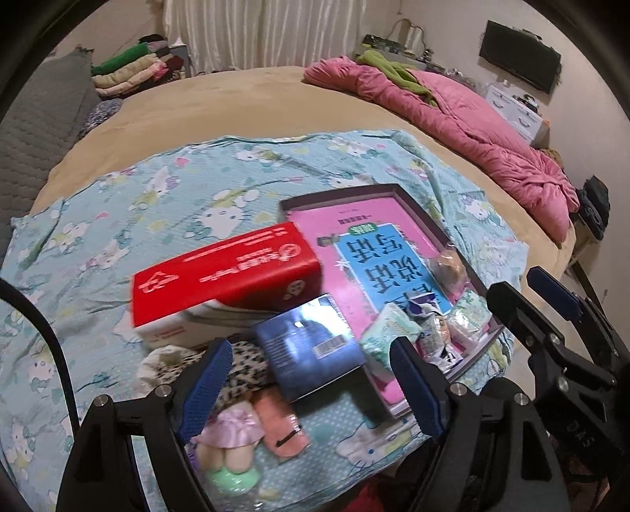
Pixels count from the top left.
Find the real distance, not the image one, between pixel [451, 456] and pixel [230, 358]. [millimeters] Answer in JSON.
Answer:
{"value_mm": 107}
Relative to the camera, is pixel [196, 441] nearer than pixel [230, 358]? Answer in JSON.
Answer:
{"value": false}
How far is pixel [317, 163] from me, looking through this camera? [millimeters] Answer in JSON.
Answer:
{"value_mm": 460}
